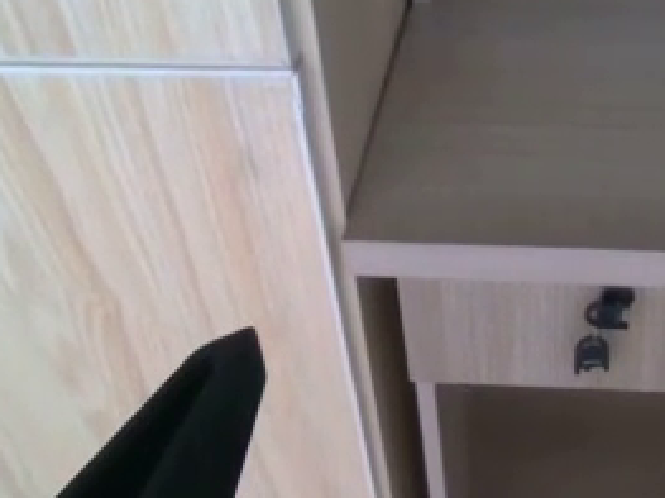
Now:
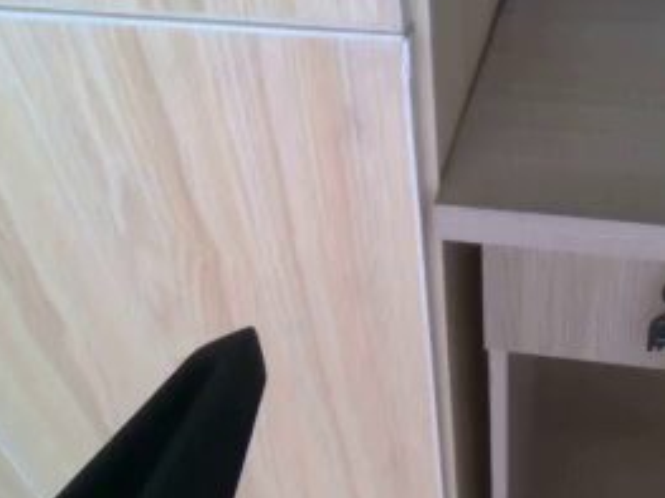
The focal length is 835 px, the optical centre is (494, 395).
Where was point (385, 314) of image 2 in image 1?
[303, 354]
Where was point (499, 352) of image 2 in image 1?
[426, 384]
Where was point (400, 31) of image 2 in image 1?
[288, 65]
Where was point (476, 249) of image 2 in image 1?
[391, 283]
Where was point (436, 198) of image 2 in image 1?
[344, 234]
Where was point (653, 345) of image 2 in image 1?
[580, 366]
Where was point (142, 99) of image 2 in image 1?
[19, 150]
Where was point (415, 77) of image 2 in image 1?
[310, 111]
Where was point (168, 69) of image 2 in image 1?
[42, 117]
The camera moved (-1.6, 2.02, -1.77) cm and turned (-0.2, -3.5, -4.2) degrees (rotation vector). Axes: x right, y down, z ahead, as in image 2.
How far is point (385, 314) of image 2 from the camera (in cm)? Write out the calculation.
Match in image 1: (303, 354)
Lens distortion: small
Without the rotation = (303, 354) rotated by (0.2, 3.5, 4.2) degrees = (359, 340)
Disparity in x = 359 - 385 = -26 px
Pixels from centre = 359 - 494 = -135 px
Depth = (focal length * move right - pixels from centre * move ahead) / disparity = (835 * (-1.6) - (-135) * (-1.77)) / (-26) = (-1336 - 238.95) / (-26) = -1574.95 / (-26) = 60.6 cm
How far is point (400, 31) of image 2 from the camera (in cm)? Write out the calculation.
Match in image 1: (288, 65)
Lens distortion: small
Without the rotation = (288, 65) rotated by (0.2, 3.5, 4.2) degrees = (365, 53)
Disparity in x = 365 - 400 = -35 px
Pixels from centre = 365 - 494 = -129 px
Depth = (focal length * move right - pixels from centre * move ahead) / disparity = (835 * (-1.6) - (-129) * (-1.77)) / (-35) = (-1336 - 228.33) / (-35) = -1564.33 / (-35) = 44.7 cm
